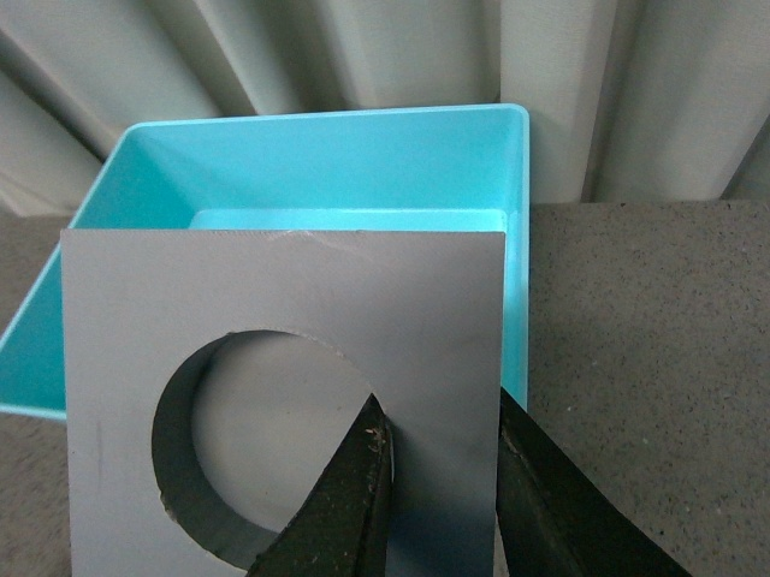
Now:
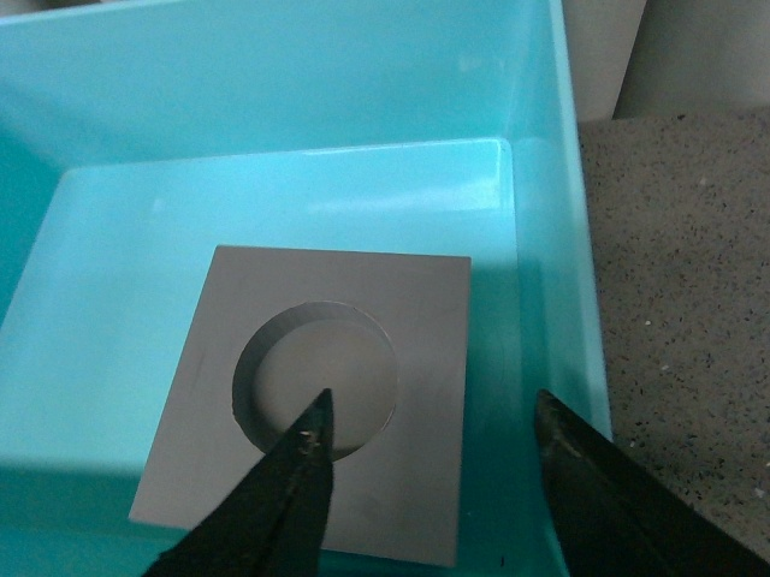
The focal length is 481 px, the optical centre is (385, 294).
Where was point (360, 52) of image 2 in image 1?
[409, 152]
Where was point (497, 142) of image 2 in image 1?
[498, 212]
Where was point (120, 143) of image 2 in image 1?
[241, 196]
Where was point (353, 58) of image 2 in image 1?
[404, 155]
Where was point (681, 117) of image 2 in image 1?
[623, 204]
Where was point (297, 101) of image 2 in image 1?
[366, 178]
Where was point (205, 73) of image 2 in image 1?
[309, 158]
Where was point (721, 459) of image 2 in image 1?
[622, 422]
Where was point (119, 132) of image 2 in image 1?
[243, 189]
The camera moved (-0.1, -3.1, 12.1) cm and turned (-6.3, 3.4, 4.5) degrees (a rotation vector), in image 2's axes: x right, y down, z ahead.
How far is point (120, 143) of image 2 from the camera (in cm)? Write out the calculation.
Same point in image 1: (241, 196)
Lens distortion: small
Without the rotation = (241, 196) rotated by (6.3, -3.4, -4.5) degrees = (195, 150)
Disparity in x = 195 - 120 = 75 px
Pixels from centre = 195 - 385 = -190 px
Depth = (focal length · move right - pixels from centre · move ahead) / disparity = (481 · (-0.1) - (-190) · 12.1) / 75 = (-48.1 - (-2299)) / 75 = 2250.9 / 75 = 30.0 cm
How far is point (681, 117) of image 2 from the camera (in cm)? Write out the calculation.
Same point in image 1: (623, 204)
Lens distortion: small
Without the rotation = (623, 204) rotated by (6.3, -3.4, -4.5) degrees = (585, 134)
Disparity in x = 585 - 681 = -96 px
Pixels from centre = 585 - 385 = 200 px
Depth = (focal length · move right - pixels from centre · move ahead) / disparity = (481 · (-0.1) - 200 · 12.1) / (-96) = (-48.1 - 2420) / (-96) = -2468.1 / (-96) = 25.7 cm
